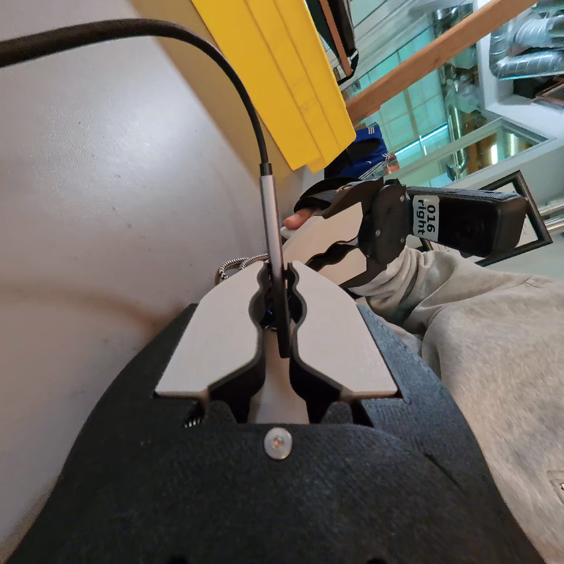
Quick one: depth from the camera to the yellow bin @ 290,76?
0.29 m

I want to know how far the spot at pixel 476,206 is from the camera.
0.17 m

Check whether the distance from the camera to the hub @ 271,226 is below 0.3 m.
Yes

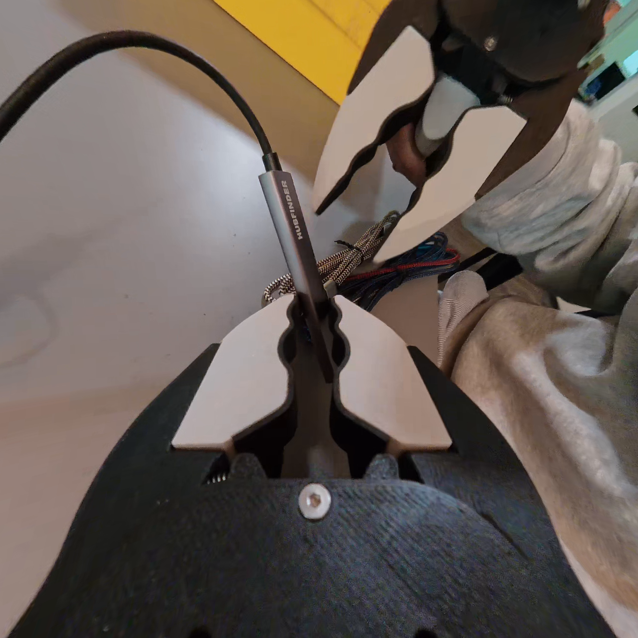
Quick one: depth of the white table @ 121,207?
0.14 m

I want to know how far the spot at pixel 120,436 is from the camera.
0.11 m

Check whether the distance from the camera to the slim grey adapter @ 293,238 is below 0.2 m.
Yes

